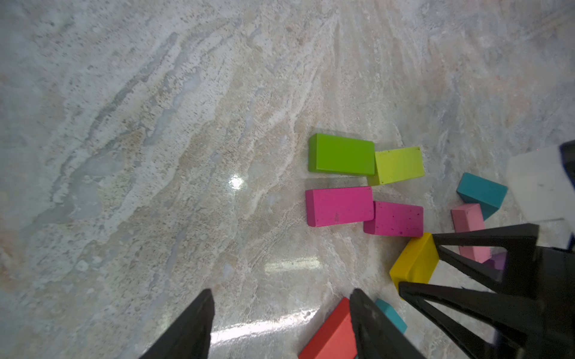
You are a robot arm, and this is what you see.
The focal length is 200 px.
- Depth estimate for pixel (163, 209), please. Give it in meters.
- 0.139 m
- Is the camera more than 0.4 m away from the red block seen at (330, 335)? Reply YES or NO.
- NO
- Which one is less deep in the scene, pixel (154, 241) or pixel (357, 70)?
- Pixel (154, 241)
